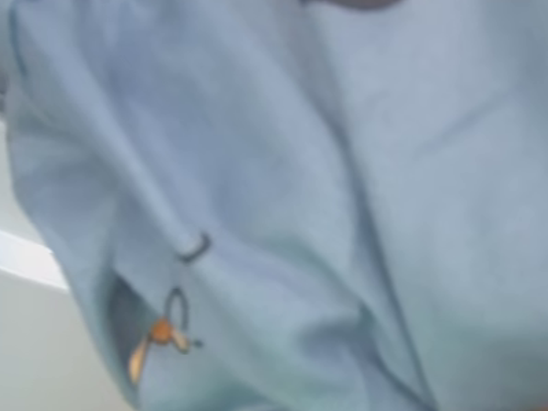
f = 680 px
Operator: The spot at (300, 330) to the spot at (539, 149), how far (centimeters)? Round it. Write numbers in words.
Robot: four centimetres
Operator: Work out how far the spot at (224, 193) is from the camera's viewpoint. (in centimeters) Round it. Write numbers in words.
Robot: nine centimetres
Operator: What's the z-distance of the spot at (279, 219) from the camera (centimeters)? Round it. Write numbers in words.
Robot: eight centimetres
